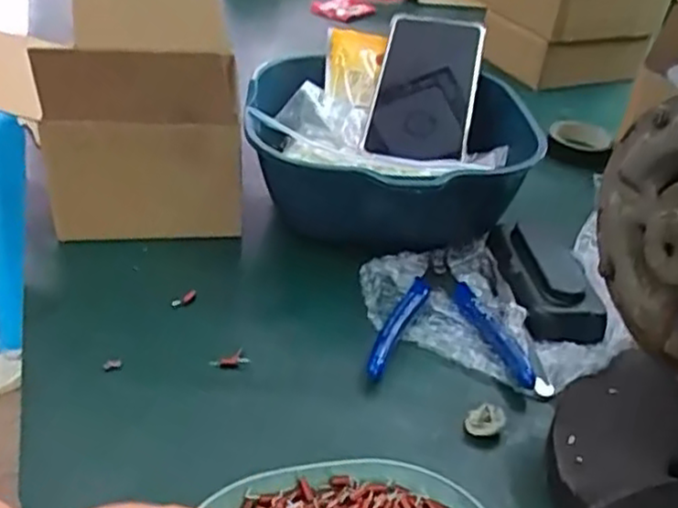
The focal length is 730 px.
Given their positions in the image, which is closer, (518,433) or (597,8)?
(518,433)

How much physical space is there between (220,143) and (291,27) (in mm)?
548

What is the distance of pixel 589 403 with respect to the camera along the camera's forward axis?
1.233ft

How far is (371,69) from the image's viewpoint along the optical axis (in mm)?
594

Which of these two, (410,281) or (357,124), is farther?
(357,124)

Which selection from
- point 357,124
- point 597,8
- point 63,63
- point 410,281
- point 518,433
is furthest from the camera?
point 597,8

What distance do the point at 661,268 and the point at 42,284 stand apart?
1.155 feet

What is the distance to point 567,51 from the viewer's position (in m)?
0.733

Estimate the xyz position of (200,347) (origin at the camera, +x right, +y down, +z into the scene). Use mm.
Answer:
(-77, 52, 408)

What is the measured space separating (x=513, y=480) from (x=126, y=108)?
0.307 meters

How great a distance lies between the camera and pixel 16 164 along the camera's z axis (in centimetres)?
119.8

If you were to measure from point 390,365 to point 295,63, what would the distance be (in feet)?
0.947

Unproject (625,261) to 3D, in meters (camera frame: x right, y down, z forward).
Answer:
(0.137, 0.004, 0.348)

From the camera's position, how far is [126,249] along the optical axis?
483 millimetres

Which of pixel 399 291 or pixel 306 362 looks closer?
pixel 306 362

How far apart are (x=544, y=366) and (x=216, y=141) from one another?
0.781 ft

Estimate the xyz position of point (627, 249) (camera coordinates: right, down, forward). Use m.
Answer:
(0.137, -0.002, 0.347)

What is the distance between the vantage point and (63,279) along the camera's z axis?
461mm

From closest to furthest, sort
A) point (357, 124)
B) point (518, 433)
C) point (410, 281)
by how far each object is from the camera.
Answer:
point (518, 433), point (410, 281), point (357, 124)

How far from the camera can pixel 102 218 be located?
0.504 meters

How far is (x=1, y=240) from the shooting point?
129.7 cm

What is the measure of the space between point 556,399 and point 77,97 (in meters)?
0.325

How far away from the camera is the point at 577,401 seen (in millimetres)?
381
